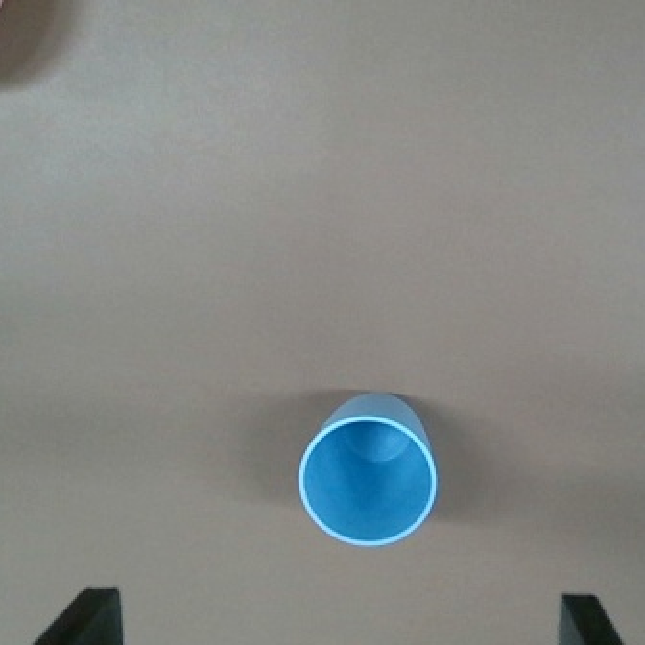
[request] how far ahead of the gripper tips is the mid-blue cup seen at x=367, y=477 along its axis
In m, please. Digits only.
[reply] 0.341
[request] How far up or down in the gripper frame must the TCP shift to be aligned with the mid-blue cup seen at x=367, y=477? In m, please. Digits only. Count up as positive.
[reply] -0.074
